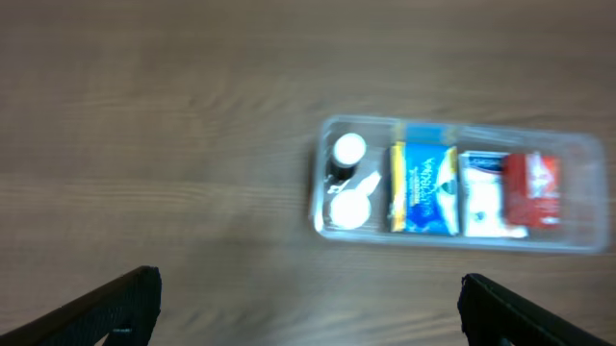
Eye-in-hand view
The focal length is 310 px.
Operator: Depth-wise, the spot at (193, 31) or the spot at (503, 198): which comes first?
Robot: the spot at (503, 198)
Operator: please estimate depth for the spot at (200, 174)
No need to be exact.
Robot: 419 mm
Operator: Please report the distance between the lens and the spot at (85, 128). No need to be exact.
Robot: 418 mm
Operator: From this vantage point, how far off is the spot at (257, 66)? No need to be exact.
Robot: 447 mm
